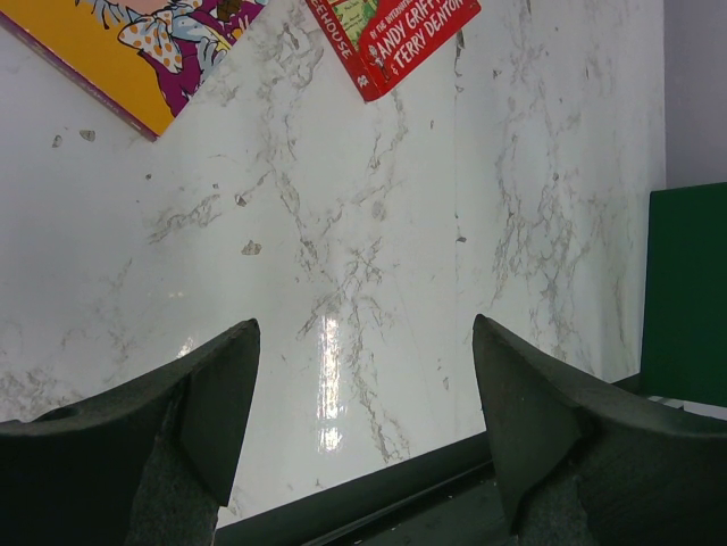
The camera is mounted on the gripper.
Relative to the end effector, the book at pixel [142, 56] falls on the left.
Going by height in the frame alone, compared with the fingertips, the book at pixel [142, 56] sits higher.
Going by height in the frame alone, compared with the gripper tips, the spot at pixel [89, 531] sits lower.
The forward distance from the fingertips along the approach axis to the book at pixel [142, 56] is 106 millimeters.
